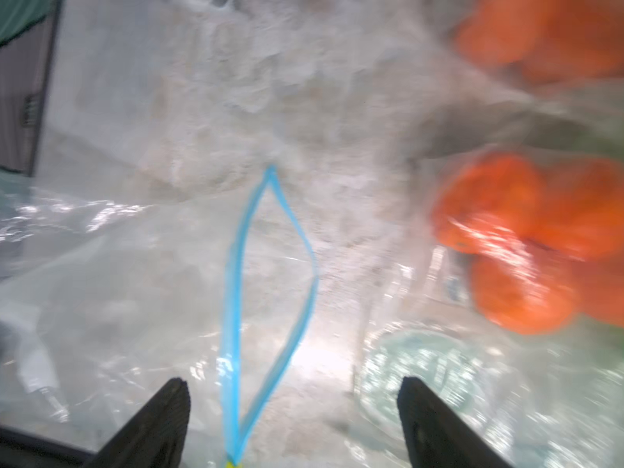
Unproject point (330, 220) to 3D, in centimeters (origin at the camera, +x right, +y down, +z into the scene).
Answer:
(1.7, -1.1, 25.2)

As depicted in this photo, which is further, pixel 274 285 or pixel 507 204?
pixel 274 285

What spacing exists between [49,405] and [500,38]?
0.515 m

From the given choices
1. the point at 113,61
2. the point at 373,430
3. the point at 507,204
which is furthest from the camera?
the point at 373,430

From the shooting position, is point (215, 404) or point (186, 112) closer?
point (186, 112)

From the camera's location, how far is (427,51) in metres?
0.244

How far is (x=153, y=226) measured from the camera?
0.245 m

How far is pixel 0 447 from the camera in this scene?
25.5 cm

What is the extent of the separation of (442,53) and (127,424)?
31.4 cm

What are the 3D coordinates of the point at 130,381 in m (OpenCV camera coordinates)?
(-0.190, 0.144, 0.257)

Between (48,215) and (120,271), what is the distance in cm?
8.7

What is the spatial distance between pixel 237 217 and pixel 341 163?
0.357 ft

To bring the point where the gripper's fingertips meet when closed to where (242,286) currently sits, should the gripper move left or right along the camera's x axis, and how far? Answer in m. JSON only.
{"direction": "left", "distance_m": 0.062}

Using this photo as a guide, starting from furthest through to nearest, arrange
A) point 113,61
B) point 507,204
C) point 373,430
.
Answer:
point 373,430 → point 113,61 → point 507,204

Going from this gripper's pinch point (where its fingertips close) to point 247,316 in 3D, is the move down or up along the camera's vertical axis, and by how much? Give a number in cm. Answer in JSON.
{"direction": "down", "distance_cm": 2.5}

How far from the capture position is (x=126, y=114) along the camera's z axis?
0.236 m

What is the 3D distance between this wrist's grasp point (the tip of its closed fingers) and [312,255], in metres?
0.163

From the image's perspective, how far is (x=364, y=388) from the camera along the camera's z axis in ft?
0.880

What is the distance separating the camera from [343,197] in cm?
25.0

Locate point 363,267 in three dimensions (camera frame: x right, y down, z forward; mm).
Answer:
(48, 31, 257)

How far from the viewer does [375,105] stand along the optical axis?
245mm

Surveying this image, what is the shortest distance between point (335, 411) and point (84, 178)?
331 mm

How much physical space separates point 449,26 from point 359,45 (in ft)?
0.260

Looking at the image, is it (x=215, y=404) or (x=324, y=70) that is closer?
(x=324, y=70)

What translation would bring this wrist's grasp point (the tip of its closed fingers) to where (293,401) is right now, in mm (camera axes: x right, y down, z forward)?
(-13, 109, 172)

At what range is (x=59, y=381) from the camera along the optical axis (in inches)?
9.98

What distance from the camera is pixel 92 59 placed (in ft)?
0.757
